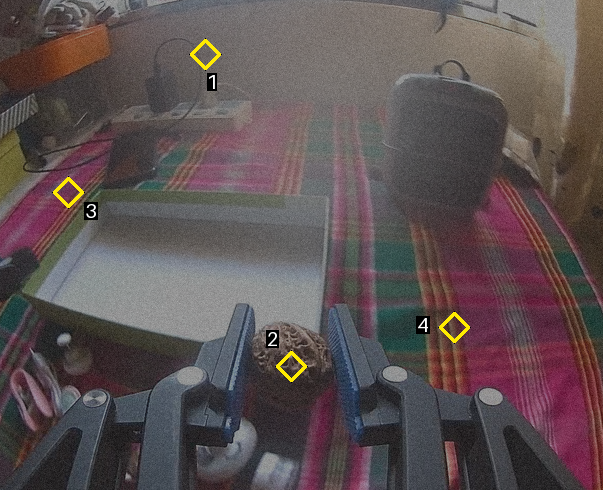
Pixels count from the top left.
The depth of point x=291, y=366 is 9.3cm.
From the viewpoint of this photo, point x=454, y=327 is 21.7cm away.
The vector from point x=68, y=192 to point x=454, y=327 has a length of 47.4cm.
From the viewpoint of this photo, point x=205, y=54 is 53.2cm away.
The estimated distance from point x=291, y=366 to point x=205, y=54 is 62.7cm.
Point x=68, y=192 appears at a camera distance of 35.4cm.
